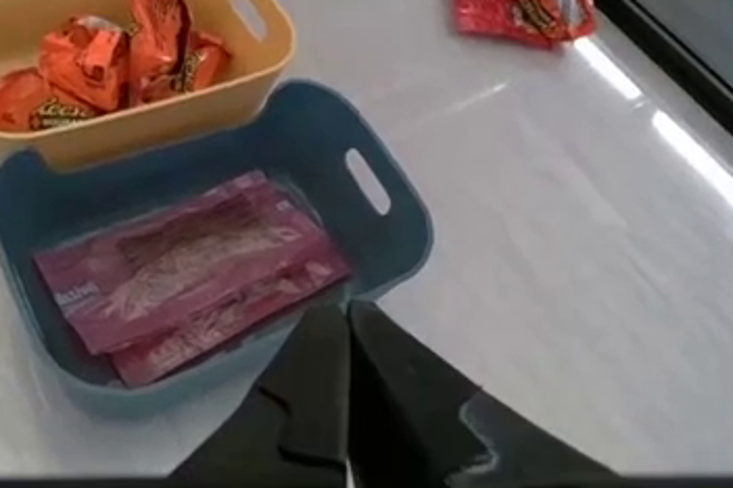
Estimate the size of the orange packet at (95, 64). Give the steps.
True span ≈ 4.0 cm
Edges: (40, 64), (128, 64)
Span in the image = 128 − 40 = 88 px
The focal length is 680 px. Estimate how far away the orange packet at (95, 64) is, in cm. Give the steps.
Distance from the camera = focal length × true span ÷ span in the image = 680 × 4.0 ÷ 88 = 30.9 cm
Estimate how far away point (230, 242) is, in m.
0.300
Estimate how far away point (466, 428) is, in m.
0.066
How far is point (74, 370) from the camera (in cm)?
25.4
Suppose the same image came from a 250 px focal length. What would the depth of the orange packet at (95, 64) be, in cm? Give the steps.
Distance from the camera = focal length × true span ÷ span in the image = 250 × 4.0 ÷ 88 = 11.4 cm
